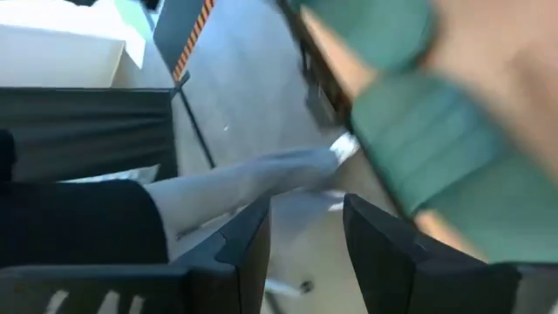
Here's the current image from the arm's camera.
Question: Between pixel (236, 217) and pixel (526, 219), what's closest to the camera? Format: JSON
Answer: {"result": "pixel (236, 217)"}

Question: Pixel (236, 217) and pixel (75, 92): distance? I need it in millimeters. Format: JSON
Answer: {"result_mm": 2104}

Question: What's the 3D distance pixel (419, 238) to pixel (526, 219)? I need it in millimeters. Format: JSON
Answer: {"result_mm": 234}

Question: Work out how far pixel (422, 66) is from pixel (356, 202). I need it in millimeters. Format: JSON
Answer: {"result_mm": 230}

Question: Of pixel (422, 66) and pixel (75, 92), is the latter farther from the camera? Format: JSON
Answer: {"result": true}

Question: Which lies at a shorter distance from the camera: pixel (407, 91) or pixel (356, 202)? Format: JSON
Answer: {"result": "pixel (356, 202)"}

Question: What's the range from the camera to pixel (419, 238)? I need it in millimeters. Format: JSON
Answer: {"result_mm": 71}

